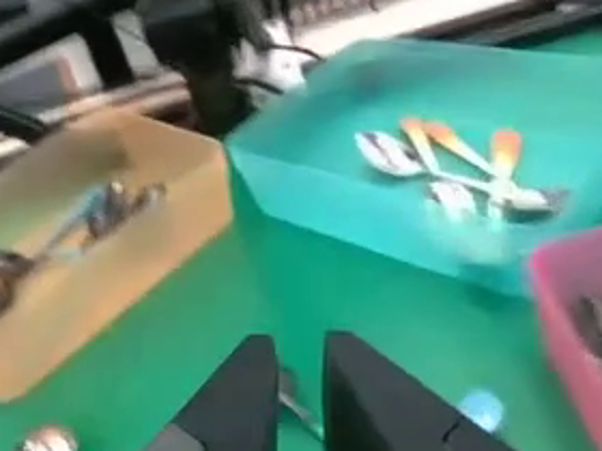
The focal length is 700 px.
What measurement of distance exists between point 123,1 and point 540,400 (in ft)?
2.62

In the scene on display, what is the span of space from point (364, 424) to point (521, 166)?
0.49 m

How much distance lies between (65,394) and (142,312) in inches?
3.26

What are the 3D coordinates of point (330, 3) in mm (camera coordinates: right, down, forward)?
(112, -915, 2923)

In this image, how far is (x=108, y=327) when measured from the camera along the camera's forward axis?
0.50 meters

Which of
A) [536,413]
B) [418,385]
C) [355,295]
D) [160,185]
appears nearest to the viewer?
[418,385]

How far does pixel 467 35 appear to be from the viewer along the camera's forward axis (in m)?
0.72

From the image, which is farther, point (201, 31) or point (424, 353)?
point (201, 31)

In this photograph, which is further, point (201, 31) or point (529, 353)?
point (201, 31)

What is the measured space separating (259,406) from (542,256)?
340 millimetres

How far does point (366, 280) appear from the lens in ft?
1.60

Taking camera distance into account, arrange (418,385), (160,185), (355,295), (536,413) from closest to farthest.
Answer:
(418,385)
(536,413)
(355,295)
(160,185)

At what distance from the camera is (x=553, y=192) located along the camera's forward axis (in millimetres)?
505

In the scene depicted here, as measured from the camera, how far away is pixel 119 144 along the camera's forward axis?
0.65m

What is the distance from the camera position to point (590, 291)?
1.322 feet

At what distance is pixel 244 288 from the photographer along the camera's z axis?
1.654ft

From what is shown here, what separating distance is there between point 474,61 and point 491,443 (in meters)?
0.54

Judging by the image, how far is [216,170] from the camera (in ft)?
1.76

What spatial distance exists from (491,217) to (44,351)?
0.33 meters

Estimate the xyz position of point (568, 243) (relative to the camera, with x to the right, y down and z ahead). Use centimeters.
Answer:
(14.4, 1.0, 39.4)

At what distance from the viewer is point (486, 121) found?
0.59 m

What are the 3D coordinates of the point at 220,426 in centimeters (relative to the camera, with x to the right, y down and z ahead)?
(-0.8, 2.1, 7.1)

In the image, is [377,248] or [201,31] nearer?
[377,248]
